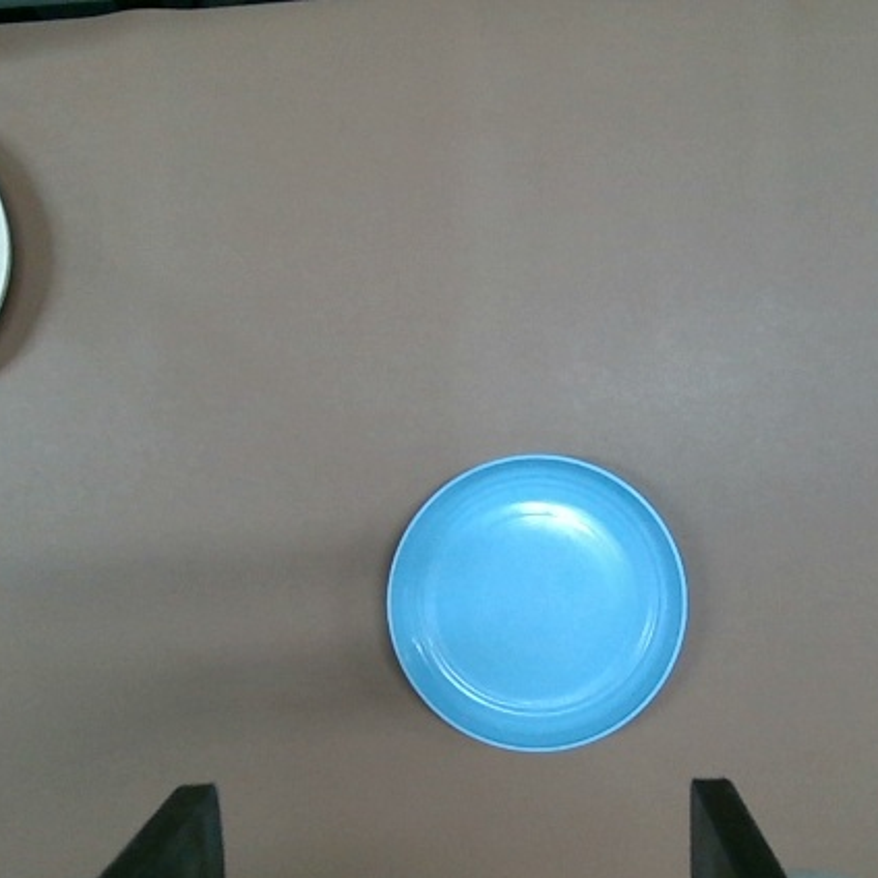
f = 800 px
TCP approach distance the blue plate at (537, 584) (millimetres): 378
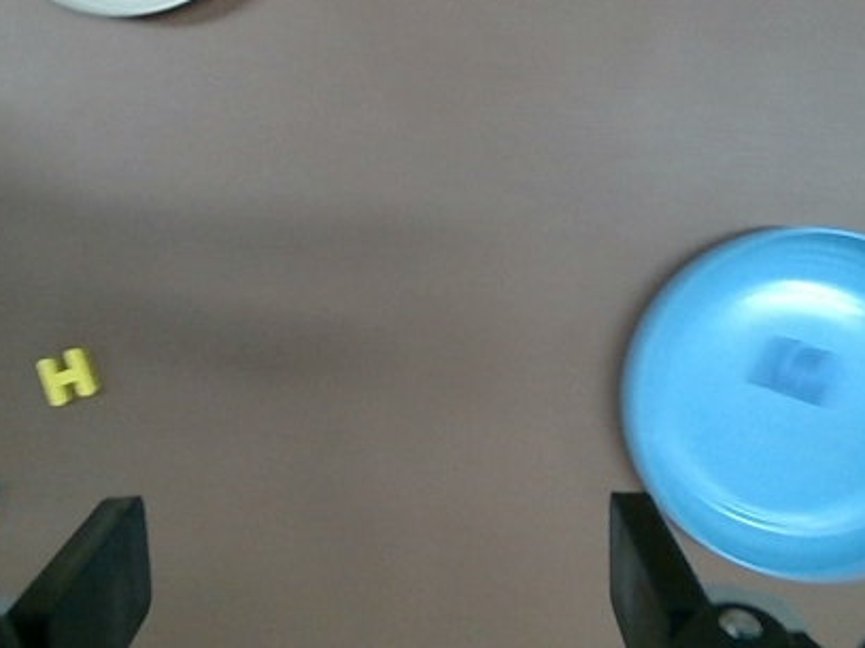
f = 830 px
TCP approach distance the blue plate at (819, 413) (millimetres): 295
